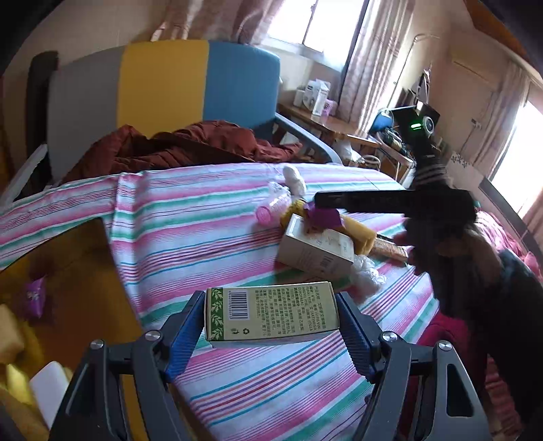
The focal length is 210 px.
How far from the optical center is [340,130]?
98.4 centimetres

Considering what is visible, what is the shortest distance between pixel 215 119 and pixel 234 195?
25.43 inches

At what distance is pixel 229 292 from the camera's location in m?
0.102

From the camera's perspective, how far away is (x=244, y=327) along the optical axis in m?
0.092

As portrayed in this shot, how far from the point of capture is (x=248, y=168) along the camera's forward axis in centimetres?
45.8

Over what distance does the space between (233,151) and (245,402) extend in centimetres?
55.3

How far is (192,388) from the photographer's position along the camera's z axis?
148 mm

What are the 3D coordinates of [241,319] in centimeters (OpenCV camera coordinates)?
(-1.4, 3.9, 9.5)

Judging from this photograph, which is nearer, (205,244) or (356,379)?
(356,379)

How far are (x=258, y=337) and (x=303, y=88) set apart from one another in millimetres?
1553

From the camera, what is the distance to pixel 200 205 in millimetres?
332

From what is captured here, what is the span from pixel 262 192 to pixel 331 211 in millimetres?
171

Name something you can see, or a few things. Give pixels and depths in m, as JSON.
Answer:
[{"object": "cracker pack", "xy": [387, 251], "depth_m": 0.352}, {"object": "striped cloth", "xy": [203, 237], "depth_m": 0.285}]

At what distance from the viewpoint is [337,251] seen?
263mm

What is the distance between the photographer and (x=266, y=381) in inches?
6.74

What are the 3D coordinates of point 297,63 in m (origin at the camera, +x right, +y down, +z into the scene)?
(0.184, -1.151, 1.017)

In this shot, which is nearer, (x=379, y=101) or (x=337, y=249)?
(x=337, y=249)

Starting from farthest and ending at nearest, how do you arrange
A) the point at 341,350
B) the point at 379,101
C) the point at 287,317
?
the point at 379,101 → the point at 341,350 → the point at 287,317
